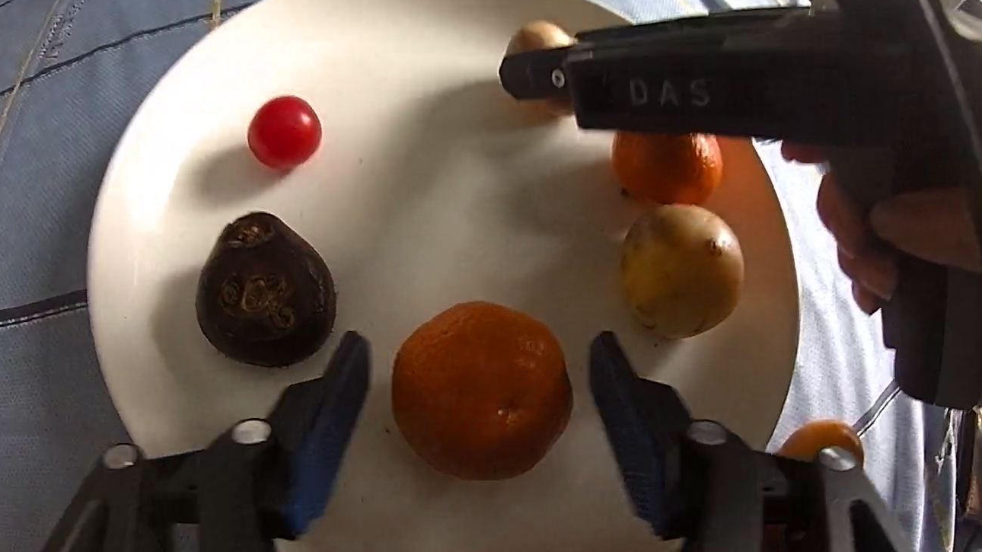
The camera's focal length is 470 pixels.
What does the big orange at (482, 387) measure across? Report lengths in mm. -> Maybe 44 millimeters.
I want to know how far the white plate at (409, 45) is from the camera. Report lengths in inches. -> The camera is 8.2 inches from the white plate at (409, 45).
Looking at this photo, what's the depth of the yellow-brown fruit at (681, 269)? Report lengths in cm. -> Depth: 13.5 centimeters.
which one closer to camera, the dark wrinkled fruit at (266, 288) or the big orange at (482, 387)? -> Looks like the big orange.
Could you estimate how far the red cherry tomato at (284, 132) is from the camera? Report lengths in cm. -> Maybe 15.1 centimeters.
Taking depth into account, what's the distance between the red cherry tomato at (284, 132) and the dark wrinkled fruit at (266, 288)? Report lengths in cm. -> They're about 5.8 centimeters apart.
